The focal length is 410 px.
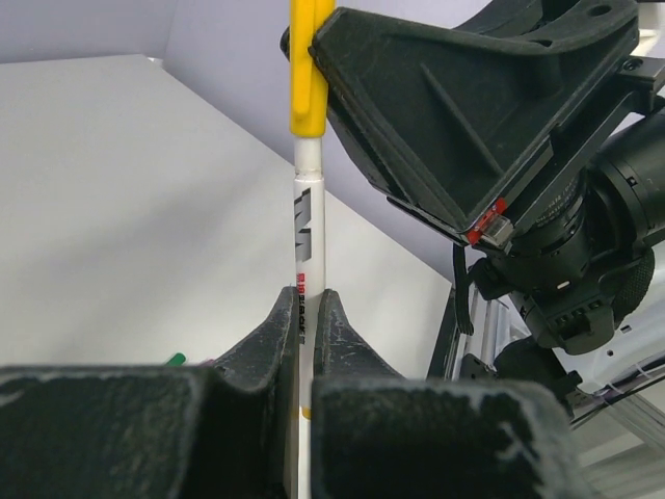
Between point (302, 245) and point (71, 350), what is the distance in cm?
30.3

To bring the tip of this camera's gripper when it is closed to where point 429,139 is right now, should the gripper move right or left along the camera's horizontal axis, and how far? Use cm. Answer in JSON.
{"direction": "right", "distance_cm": 3.0}

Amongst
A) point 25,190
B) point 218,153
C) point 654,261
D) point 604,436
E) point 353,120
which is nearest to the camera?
point 353,120

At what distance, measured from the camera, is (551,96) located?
0.14 meters

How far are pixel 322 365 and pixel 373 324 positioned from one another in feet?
1.54

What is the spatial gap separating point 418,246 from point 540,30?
23.88 inches

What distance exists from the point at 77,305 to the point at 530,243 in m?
0.37

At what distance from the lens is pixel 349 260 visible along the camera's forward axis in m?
0.62

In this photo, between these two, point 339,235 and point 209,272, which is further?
point 339,235

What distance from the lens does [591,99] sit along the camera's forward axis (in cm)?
15.1

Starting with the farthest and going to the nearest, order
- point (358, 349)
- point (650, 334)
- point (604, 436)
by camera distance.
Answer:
point (604, 436), point (650, 334), point (358, 349)

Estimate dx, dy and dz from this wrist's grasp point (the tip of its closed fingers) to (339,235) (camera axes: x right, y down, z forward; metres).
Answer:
(0.011, -0.045, 0.499)

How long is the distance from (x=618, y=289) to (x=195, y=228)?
0.43 m

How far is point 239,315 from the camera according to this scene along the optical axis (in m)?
0.45

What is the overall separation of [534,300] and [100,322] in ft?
1.17

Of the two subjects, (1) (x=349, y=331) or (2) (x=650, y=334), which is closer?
(1) (x=349, y=331)

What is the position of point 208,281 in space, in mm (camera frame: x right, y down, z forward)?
(-138, 33, 457)

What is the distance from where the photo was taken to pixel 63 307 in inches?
14.13

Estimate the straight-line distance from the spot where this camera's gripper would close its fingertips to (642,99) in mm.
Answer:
138

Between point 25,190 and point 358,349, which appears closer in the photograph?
point 358,349

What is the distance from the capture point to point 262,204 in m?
0.60

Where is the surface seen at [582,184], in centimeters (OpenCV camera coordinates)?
(11.7, -3.2, 18.8)

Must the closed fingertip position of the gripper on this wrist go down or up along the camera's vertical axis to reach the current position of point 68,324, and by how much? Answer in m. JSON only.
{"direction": "down", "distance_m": 0.045}

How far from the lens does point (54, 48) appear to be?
1.931 feet

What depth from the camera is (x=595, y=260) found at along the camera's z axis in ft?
0.77

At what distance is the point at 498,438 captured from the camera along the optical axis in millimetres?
31

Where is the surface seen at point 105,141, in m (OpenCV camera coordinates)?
(-0.297, -0.145, 0.531)
